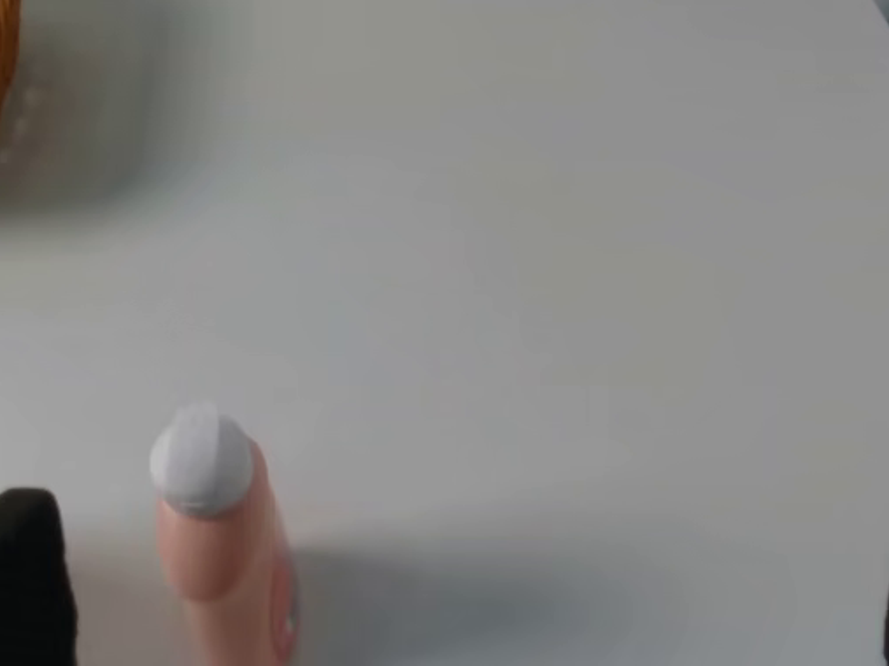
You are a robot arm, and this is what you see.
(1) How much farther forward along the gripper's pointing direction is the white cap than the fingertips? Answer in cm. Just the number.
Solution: 15.8
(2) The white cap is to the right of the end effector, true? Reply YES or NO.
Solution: NO
